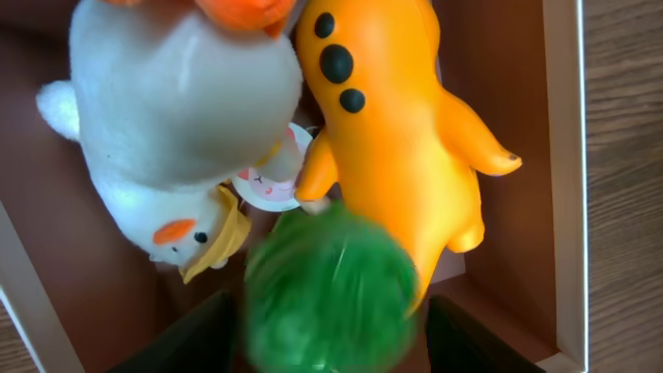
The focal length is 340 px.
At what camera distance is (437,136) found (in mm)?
134

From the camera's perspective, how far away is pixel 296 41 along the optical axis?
0.131 m

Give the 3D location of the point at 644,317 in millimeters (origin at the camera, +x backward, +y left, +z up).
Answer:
(-272, -254, -106)

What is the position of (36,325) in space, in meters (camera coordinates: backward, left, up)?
(-0.101, 0.090, -0.042)

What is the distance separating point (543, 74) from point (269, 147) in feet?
0.348

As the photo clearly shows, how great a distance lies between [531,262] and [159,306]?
193 mm

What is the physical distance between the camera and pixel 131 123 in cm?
10.6

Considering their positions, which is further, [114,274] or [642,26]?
[642,26]

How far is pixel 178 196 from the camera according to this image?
141 millimetres

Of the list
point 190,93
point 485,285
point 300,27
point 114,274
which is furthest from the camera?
point 485,285

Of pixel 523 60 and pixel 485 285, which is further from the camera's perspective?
pixel 485 285

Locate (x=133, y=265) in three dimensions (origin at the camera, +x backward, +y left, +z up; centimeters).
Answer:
(-16.7, 10.0, -3.9)

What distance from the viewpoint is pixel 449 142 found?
133 millimetres

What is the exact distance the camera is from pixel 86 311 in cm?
12.3

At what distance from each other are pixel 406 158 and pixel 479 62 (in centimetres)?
6.6

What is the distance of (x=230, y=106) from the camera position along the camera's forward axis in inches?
4.25

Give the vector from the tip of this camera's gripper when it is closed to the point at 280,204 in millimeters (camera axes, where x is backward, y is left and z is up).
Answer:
(-85, 27, 25)

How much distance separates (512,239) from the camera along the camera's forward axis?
0.168m

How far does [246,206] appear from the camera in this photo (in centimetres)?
18.9

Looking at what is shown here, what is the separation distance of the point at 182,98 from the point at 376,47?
0.226ft

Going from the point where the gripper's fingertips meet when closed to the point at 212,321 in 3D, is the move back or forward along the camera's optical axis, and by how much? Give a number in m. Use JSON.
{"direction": "back", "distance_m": 0.017}

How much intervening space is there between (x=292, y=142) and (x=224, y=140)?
4.9 cm

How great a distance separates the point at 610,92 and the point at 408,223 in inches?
7.24

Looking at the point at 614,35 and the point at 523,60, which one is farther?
the point at 614,35

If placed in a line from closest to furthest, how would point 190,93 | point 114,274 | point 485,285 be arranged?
point 190,93
point 114,274
point 485,285

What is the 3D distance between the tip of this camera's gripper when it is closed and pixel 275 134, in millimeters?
65

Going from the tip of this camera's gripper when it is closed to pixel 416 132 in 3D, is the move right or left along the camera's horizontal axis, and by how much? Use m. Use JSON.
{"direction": "right", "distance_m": 0.034}
